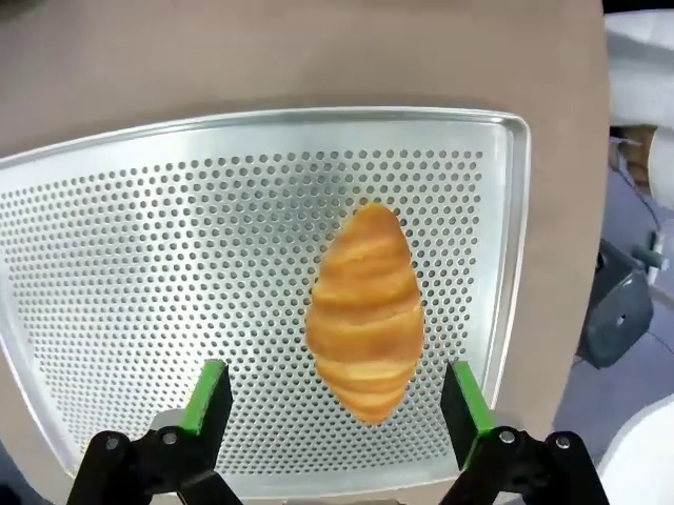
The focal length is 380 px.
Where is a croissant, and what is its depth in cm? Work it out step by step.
Position in the image: (363, 309)
Endpoints: (308, 314), (423, 314)
Size in pixels = 423 - 308 = 115 px
Real size ≈ 6.6 cm
Distance from the camera = focal length · real size / size in pixels = 380 · 6.6 / 115 = 21.8 cm
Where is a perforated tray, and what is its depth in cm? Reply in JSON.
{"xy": [138, 264], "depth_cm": 22.6}
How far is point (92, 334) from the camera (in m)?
0.239
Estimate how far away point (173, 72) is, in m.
0.192
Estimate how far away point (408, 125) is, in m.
0.211
